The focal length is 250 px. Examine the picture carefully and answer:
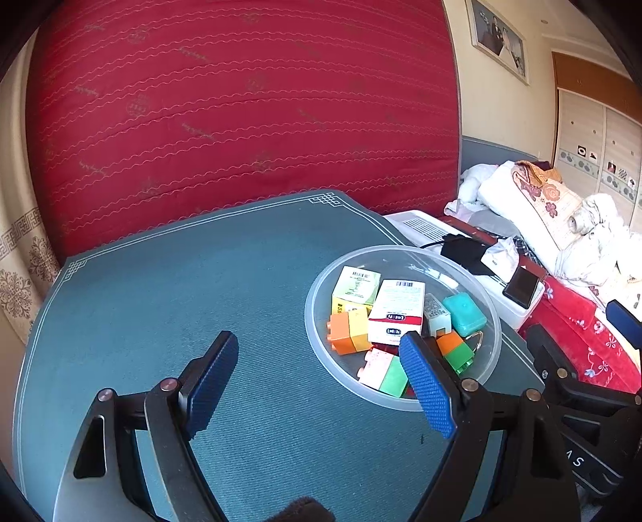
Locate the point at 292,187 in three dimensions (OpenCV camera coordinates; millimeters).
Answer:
(-70, -233, 677)

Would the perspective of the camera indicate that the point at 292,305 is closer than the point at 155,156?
Yes

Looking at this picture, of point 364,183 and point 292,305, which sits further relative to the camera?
point 364,183

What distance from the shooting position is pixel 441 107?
77.9 cm

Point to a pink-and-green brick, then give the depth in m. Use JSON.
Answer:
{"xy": [382, 371], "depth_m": 0.179}

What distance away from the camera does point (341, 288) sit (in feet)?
0.841

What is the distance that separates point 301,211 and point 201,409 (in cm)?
49.7

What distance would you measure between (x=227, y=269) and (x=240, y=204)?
1.077 feet

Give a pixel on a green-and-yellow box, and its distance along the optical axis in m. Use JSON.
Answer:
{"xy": [355, 287], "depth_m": 0.256}

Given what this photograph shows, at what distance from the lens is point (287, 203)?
563mm

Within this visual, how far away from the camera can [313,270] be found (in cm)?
36.0

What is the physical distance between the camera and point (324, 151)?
0.669m

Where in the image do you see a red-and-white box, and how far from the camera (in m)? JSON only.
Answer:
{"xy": [397, 315], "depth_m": 0.195}

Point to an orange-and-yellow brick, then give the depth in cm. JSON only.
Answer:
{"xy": [344, 331], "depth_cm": 22.7}

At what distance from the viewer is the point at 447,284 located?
0.300 m

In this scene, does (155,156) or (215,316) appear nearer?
(215,316)

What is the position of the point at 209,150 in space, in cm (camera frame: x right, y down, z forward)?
(-27.2, -29.9, 53.2)

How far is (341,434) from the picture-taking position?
178mm

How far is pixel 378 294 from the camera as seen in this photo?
0.230 meters

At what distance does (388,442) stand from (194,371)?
0.181m

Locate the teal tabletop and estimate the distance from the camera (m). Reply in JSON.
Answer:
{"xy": [160, 301], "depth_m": 0.305}

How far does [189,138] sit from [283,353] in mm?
559
